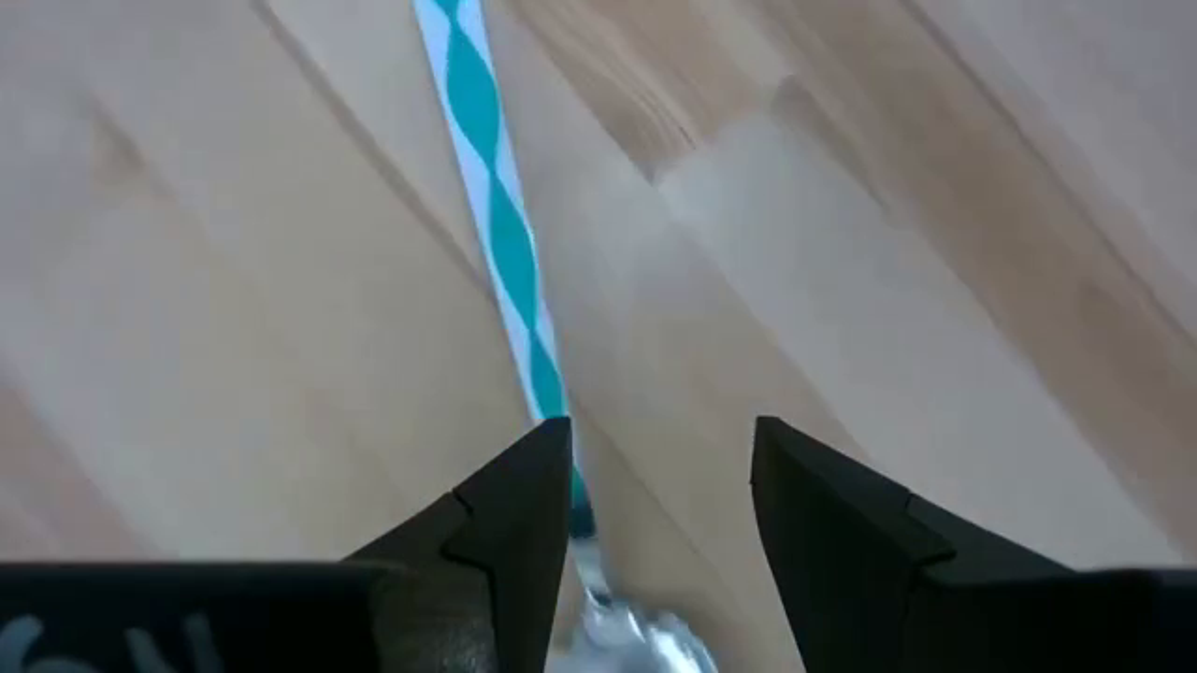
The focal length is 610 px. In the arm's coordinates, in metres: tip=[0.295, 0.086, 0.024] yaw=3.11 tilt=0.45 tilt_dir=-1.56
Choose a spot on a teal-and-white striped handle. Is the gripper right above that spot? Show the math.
Teal-and-white striped handle: pixel (517, 243)
Where the gripper would land: (658, 429)
Gap right in the picture ~ -0.032 m
Gap up in the picture ~ 0.043 m
Picture right, in the arm's axes = (cos(yaw), sin(yaw)) = (cos(3.11), sin(3.11)) = (-1.000, 0.032)
Picture up, in the arm's axes = (-sin(yaw), cos(yaw)) = (-0.032, -1.000)
Move = gap right * picture right + gap up * picture up = -0.032 * (-1.000, 0.032) + 0.043 * (-0.032, -1.000) = (0.031, -0.044) m
Goal = tip + move = (0.295, 0.086) + (0.031, -0.044) = (0.326, 0.042) m
Length of the move = sqrt(0.031**2 + (-0.044)**2) = 0.054 m
Lined up (within 0.02 m)? 0.054 >= 0.02, so no
